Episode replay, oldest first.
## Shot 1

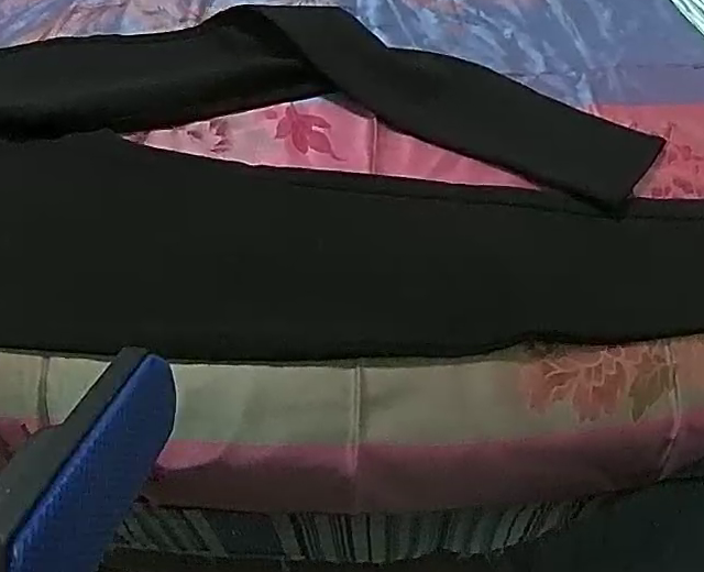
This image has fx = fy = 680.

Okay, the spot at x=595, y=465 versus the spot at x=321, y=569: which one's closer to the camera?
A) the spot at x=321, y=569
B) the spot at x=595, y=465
B
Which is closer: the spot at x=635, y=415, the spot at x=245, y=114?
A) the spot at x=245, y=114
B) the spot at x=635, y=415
B
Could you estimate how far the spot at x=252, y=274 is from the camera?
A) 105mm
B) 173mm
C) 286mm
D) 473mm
D
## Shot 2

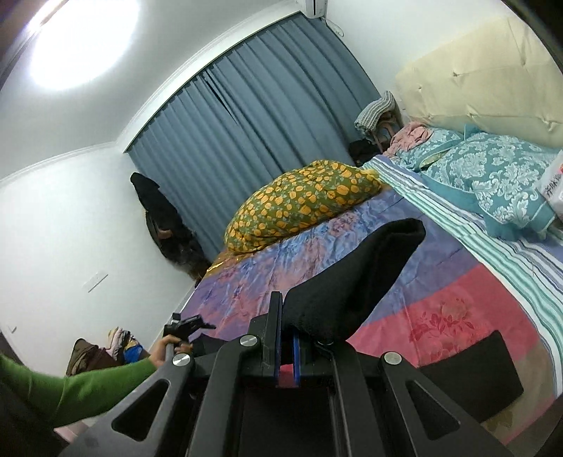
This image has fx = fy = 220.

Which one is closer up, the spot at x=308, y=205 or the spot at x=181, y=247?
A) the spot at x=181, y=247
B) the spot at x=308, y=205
B
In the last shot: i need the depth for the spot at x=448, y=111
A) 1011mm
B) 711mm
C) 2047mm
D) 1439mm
B
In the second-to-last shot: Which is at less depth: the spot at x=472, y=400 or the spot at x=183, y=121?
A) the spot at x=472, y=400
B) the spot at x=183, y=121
A
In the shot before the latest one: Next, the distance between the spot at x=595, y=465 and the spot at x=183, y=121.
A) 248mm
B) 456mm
B
